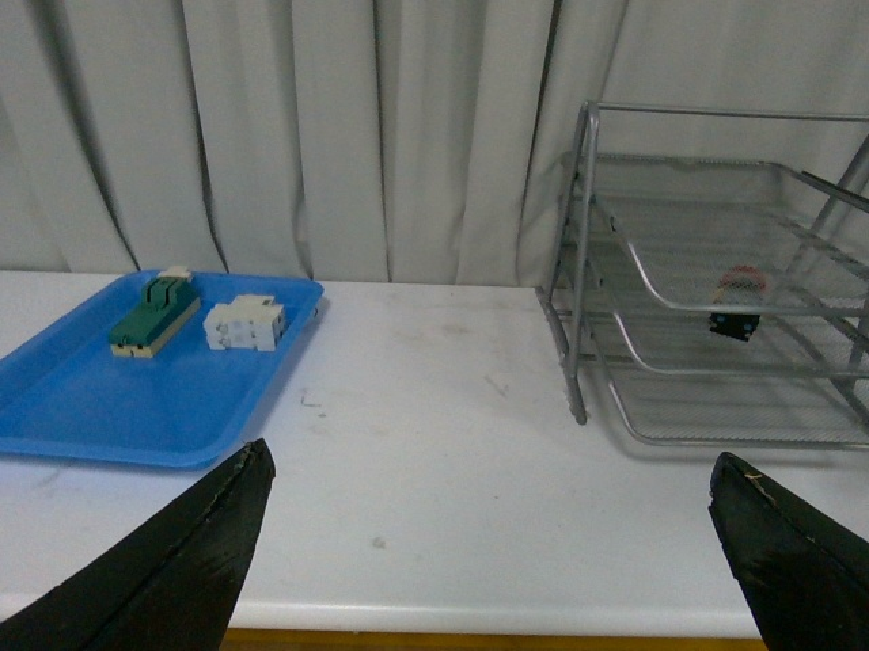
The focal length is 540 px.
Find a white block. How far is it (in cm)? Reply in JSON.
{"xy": [246, 324], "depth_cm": 56.3}
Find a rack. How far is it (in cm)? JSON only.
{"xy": [583, 259], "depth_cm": 49.8}
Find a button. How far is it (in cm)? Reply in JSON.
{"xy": [733, 305], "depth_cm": 37.6}
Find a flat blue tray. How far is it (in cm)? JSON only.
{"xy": [82, 408], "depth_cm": 50.0}
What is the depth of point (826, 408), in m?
0.532
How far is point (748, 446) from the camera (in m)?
0.480
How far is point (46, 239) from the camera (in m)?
0.703
